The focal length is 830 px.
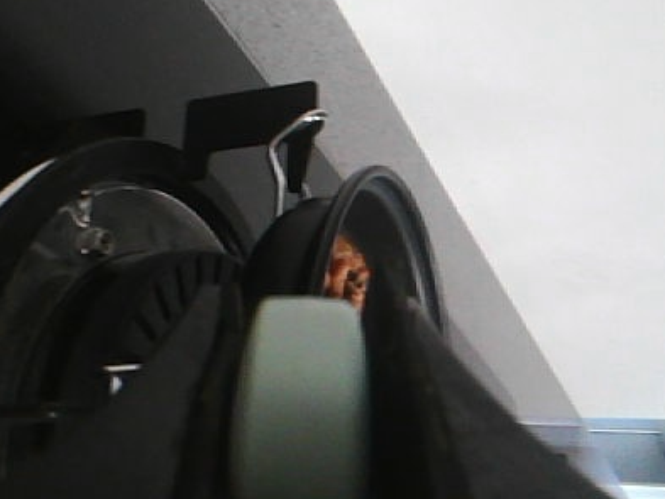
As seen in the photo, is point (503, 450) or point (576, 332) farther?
point (576, 332)

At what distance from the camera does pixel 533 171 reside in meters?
0.617

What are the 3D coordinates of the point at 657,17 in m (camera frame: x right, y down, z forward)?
(0.176, -0.125, 0.445)

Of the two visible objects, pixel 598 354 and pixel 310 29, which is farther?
pixel 598 354

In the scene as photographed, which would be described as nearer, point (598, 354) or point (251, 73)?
point (251, 73)

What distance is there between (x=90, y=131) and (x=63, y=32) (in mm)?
32

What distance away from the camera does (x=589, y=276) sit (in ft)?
2.552

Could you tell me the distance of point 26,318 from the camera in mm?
215

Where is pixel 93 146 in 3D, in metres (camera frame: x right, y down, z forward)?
(-0.071, -0.031, 0.246)

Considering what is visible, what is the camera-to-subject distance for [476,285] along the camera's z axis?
2.417 feet

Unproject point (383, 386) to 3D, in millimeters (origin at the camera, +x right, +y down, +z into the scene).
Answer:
(6, 17, 108)

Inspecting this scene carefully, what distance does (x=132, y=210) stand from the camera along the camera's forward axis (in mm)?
264

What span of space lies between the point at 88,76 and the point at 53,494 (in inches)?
8.72

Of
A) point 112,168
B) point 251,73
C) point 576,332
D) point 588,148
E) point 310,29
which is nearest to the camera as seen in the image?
point 112,168

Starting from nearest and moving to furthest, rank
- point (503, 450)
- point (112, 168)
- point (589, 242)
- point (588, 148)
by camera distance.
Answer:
1. point (503, 450)
2. point (112, 168)
3. point (588, 148)
4. point (589, 242)

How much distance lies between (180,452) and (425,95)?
0.489m

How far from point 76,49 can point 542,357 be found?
32.82 inches

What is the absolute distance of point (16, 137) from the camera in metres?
0.237

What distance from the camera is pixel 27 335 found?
215mm

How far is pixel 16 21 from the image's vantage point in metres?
0.239

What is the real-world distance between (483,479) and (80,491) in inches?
1.34

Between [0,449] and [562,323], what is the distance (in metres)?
0.770

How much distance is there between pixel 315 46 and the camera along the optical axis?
0.445 meters
